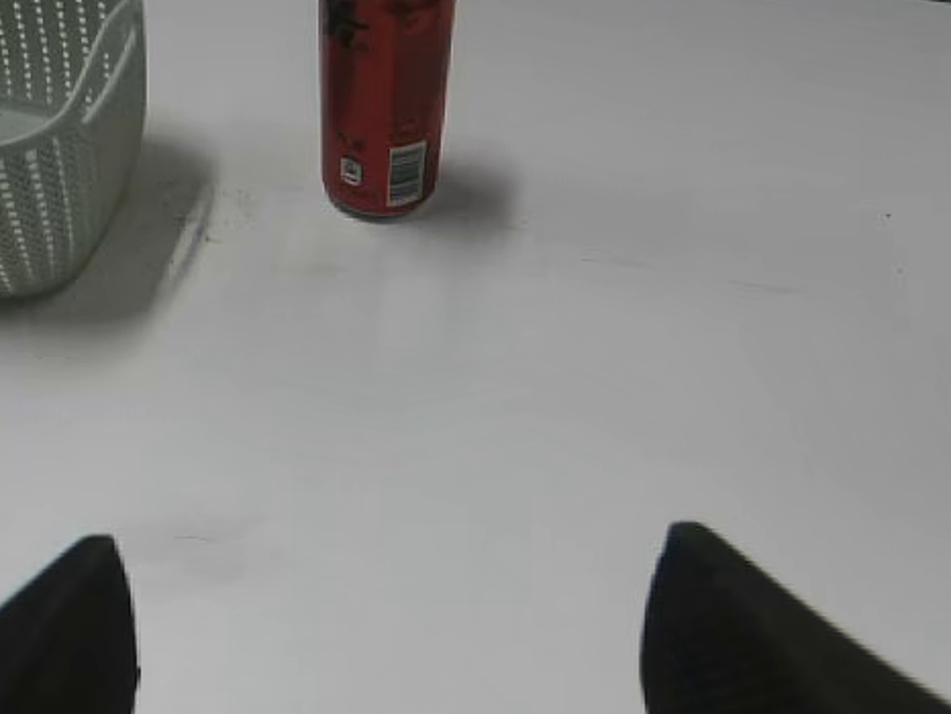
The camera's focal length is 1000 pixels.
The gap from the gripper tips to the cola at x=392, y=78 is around 12.7 in.
